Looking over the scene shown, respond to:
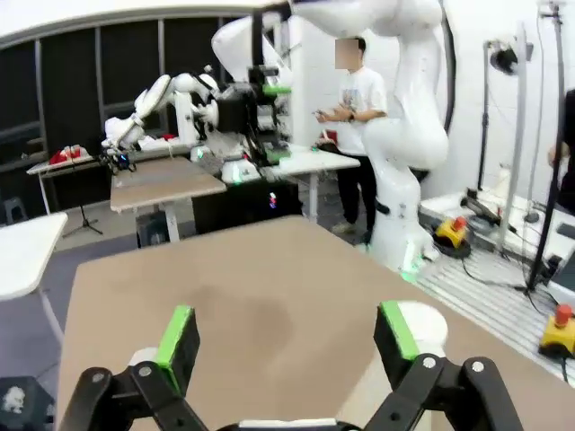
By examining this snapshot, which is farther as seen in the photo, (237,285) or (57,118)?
(57,118)

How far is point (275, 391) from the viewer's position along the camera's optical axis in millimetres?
345

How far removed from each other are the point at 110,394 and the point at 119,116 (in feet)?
14.423

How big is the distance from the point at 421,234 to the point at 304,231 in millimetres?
328

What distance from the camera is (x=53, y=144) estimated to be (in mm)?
3230

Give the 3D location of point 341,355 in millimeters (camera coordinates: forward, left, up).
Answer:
(400, -73, -176)

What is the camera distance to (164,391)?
3.36 inches

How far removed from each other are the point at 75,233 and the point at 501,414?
3818 millimetres

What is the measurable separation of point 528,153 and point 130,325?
2610 millimetres

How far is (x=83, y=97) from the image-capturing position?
10.793ft

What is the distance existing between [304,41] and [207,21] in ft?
4.644

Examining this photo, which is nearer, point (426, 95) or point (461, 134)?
point (426, 95)

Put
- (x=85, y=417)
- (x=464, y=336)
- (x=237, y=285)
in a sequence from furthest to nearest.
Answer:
1. (x=237, y=285)
2. (x=464, y=336)
3. (x=85, y=417)

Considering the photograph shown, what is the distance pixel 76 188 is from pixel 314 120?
10.877 ft

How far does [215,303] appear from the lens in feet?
1.714

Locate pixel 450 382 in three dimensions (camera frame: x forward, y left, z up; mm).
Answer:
(88, -54, -52)

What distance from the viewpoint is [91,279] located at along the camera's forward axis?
23.41 inches

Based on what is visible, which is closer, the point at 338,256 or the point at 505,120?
the point at 338,256

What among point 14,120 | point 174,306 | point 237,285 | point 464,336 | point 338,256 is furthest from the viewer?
point 14,120

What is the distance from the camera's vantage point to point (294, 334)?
0.444 metres

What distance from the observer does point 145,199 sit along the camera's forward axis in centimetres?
149.8

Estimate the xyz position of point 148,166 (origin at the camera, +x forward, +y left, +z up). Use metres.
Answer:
(2.262, 1.027, 0.409)

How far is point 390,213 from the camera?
78.3 centimetres
